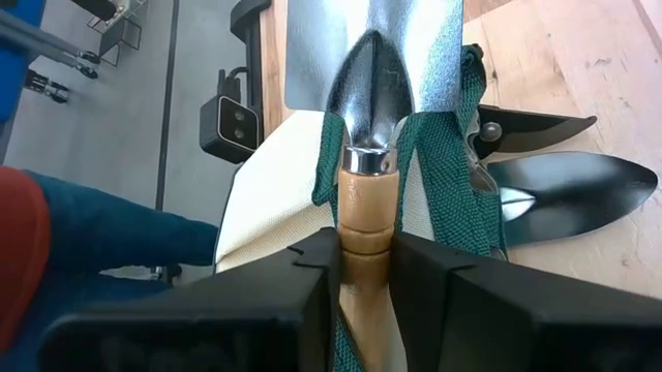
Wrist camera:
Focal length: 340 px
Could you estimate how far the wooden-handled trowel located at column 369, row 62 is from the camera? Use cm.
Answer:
8.9 cm.
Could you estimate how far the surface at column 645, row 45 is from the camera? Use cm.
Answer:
17.8 cm.
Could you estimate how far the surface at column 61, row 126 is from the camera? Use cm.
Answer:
299.7 cm.
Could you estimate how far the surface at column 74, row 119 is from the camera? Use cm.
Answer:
289.0 cm.
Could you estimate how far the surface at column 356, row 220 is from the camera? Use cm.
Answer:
9.1 cm.
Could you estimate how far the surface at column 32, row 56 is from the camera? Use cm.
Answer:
260.1 cm.
